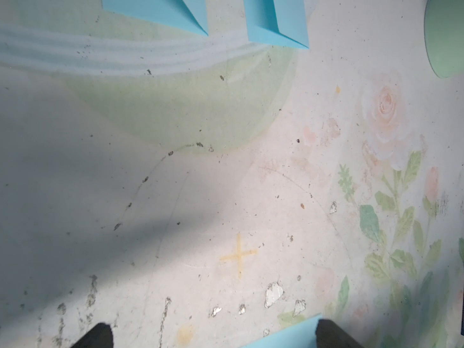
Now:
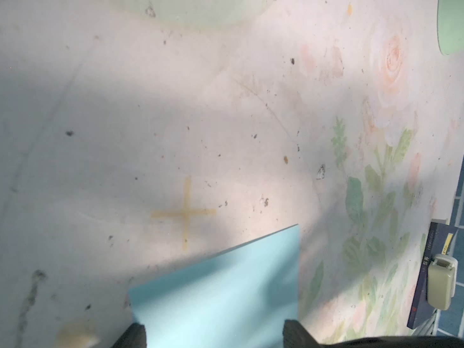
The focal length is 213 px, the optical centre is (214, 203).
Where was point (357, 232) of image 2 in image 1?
[377, 248]
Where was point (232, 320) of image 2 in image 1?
[276, 326]
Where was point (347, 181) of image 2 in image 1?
[359, 209]
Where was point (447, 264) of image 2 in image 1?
out of view
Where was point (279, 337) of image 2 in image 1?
[313, 337]
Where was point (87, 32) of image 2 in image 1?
[184, 171]
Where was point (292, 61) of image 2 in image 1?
[298, 140]
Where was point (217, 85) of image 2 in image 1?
[249, 173]
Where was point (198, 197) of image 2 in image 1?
[245, 243]
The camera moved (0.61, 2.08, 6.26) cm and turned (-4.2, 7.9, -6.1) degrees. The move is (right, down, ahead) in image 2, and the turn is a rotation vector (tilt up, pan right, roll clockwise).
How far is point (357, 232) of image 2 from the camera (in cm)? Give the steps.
Same point in image 1: (377, 248)
Lens distortion: small
Without the rotation = (377, 248) rotated by (4.2, -7.9, 6.1) degrees = (329, 243)
Shift in x = 329 − 357 = -28 px
Pixels from centre = 329 − 214 = 115 px
Depth = (focal length × move right − pixels from centre × move ahead) ÷ shift = (213 × 0.61 − 115 × 6.26) ÷ (-28) = (129.93 − 719.9) ÷ (-28) = -589.97 ÷ (-28) = 21.1 cm
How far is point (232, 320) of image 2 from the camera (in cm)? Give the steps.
Same point in image 1: (276, 326)
Lens distortion: small, but non-square pixels can throw off triangulation
Depth ≈ 12.9 cm
